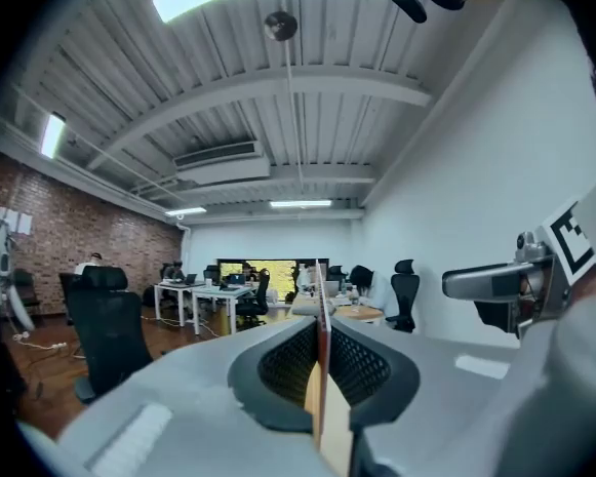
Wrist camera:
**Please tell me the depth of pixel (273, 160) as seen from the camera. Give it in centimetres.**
approximately 240.5 cm

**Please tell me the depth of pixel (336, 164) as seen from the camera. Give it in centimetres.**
approximately 239.6 cm

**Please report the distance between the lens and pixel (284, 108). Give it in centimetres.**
approximately 142.7 cm

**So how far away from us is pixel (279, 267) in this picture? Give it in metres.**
approximately 4.147 m

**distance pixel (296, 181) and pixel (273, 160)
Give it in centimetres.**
approximately 51.9 cm

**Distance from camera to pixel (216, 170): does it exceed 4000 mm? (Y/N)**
N

